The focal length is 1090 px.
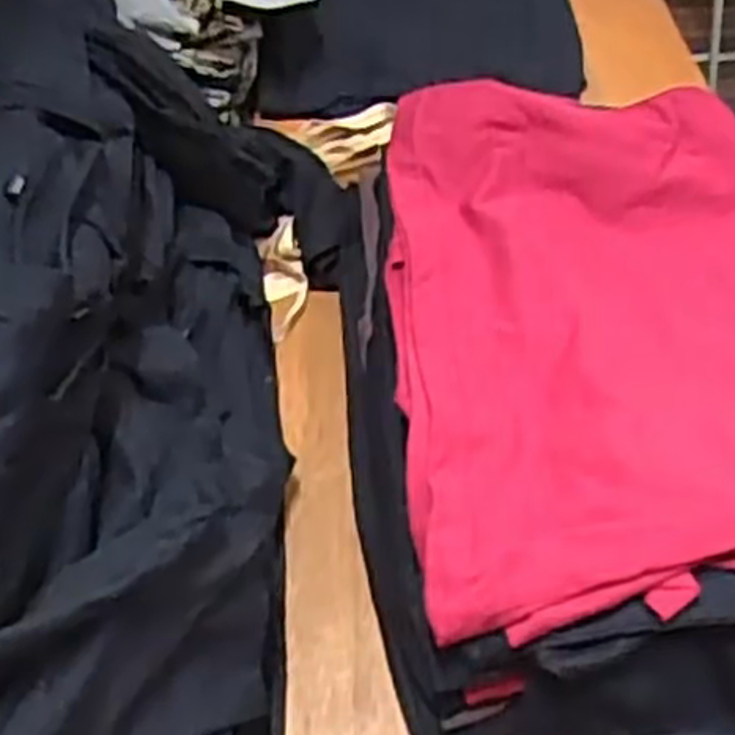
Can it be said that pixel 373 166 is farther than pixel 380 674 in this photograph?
Yes

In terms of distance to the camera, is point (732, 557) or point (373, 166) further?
point (373, 166)

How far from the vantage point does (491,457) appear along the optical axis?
0.676 meters

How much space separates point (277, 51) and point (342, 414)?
421 millimetres

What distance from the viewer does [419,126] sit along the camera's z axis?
34.94 inches

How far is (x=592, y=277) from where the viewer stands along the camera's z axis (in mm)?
824

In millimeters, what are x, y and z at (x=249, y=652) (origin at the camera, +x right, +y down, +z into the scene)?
(-62, 156, 637)

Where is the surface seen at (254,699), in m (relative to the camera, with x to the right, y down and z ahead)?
(-0.058, 0.181, 0.635)

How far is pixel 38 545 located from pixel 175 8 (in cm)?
55.1

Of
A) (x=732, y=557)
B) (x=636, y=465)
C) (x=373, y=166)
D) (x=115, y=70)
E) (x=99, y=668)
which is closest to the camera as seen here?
(x=99, y=668)

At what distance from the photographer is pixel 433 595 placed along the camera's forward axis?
62.1 cm

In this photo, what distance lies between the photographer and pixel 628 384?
748mm

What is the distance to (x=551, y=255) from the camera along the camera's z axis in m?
0.834

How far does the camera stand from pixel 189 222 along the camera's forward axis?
84.3 centimetres

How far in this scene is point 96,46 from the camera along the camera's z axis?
72.8 cm

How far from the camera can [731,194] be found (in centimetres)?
89.4

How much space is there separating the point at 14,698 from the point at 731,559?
1.190 feet

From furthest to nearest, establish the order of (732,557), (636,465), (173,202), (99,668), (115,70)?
(173,202)
(115,70)
(636,465)
(732,557)
(99,668)

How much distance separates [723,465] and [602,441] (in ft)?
0.260

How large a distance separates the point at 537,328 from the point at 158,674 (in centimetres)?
34.2

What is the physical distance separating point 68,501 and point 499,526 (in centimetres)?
23.1

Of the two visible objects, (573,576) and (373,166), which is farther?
(373,166)

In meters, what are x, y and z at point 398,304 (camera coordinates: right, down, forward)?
(0.024, -0.046, 0.794)
